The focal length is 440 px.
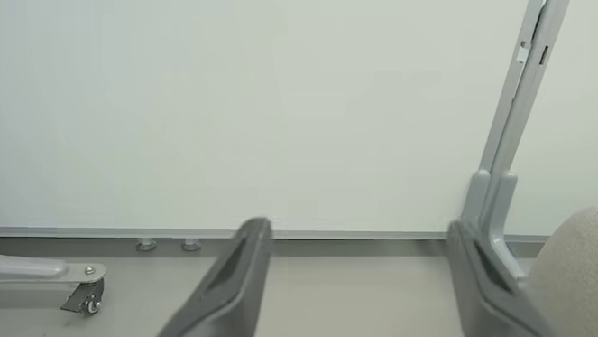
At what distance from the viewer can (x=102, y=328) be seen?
749mm

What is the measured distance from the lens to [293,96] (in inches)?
31.59

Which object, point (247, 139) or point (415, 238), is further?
point (415, 238)

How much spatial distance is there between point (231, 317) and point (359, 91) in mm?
760

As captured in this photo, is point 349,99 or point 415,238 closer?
point 349,99

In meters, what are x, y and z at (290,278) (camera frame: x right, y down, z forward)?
(-0.015, 0.226, 0.898)

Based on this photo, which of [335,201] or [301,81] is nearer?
[301,81]

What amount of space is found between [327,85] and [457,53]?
244 mm

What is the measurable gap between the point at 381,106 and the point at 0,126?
0.642 metres

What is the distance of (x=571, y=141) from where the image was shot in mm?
897

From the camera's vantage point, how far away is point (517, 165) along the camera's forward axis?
2.986 ft

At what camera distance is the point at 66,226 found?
0.858 metres

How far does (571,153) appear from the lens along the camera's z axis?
2.982 feet

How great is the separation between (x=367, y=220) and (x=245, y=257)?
85.5 centimetres

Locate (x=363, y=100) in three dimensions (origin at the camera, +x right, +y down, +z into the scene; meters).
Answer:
(0.119, -0.124, 0.820)

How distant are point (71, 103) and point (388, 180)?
57.9cm

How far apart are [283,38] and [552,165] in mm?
632

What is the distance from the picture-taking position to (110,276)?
868 millimetres

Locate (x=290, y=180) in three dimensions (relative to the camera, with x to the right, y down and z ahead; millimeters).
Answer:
(-13, 24, 871)

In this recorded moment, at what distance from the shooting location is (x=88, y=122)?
0.783m

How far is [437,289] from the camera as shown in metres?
0.893
